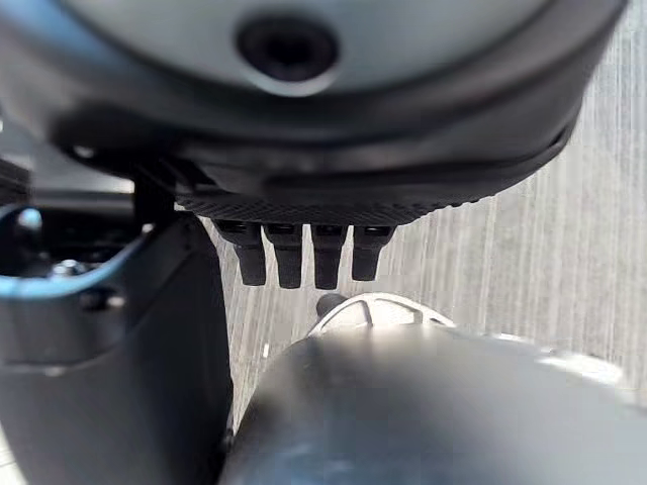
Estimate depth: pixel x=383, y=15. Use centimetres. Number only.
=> 4.0
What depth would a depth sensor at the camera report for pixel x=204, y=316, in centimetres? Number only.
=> 6.6
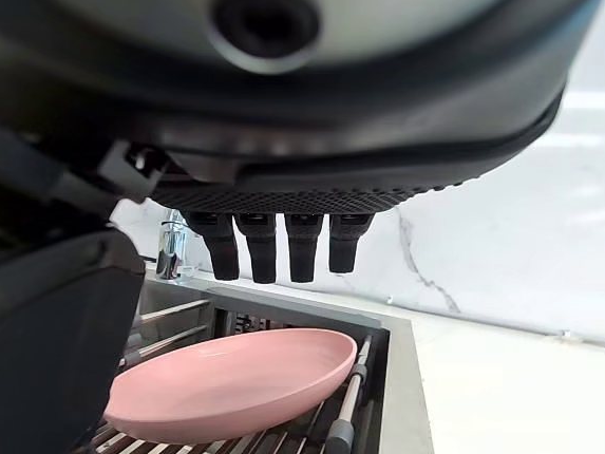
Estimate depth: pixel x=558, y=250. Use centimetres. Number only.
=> 43.8
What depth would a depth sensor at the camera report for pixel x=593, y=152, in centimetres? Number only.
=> 42.2
